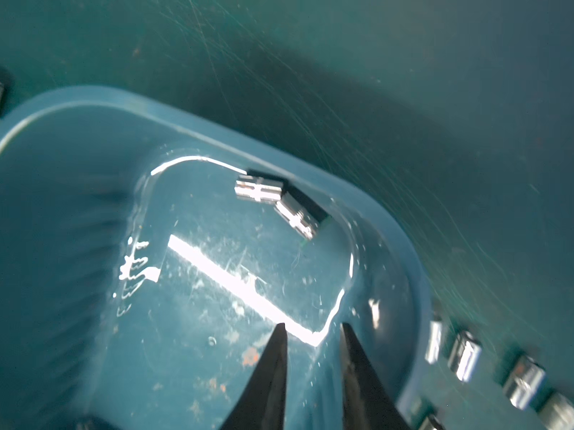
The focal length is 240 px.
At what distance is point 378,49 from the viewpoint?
0.124 meters

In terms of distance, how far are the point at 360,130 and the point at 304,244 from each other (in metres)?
0.068

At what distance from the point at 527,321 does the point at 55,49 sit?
31.2 centimetres

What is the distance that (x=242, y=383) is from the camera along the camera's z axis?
16.0 cm

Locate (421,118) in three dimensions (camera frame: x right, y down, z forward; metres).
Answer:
(0.074, -0.050, 0.126)

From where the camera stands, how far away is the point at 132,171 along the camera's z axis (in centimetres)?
13.7

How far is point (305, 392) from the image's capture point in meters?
0.155

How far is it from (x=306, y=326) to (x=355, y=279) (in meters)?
0.041

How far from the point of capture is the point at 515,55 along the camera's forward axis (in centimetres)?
11.6

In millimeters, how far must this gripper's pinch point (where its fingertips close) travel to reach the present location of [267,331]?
63

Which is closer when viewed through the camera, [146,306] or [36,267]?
[36,267]

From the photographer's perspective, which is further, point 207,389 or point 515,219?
point 207,389

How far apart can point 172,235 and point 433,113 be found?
0.533 ft

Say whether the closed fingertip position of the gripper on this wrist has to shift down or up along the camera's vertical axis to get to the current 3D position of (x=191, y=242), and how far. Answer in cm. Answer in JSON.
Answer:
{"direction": "up", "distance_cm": 3.3}

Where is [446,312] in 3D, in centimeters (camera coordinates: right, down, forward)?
(9.6, 5.5, 13.9)

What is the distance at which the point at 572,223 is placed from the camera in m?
0.123

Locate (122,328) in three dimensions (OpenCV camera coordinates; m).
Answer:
(-0.103, 0.067, 0.164)

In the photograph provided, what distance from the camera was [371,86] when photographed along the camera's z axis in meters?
0.127

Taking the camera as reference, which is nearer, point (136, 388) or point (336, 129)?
point (336, 129)

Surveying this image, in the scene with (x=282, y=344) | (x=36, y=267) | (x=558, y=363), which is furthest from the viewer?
(x=558, y=363)

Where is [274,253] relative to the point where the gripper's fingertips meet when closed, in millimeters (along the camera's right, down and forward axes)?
(-15, -27, 49)

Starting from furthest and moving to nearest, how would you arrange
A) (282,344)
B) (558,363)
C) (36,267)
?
(558,363) > (36,267) > (282,344)

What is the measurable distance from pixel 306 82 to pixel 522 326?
18.5 centimetres

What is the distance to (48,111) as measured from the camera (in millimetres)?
81

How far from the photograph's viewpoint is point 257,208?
0.466ft

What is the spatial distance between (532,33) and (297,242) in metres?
0.162

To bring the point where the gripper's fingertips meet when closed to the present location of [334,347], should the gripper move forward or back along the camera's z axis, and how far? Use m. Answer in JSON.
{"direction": "forward", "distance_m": 0.050}
